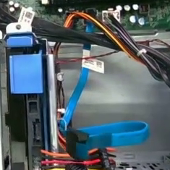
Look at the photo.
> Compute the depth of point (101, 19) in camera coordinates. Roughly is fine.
The z-distance from the camera to point (101, 19) is 13 inches.
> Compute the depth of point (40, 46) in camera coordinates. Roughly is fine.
The z-distance from the camera to point (40, 46) is 8 inches.
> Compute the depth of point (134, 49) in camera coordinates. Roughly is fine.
The z-distance from the camera to point (134, 49) is 11 inches.
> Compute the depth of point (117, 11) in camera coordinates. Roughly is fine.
The z-distance from the camera to point (117, 11) is 12 inches.
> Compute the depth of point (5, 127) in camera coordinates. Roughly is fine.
The z-distance from the camera to point (5, 127) is 8 inches.
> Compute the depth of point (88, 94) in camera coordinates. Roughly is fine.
The z-distance from the camera to point (88, 94) is 14 inches.
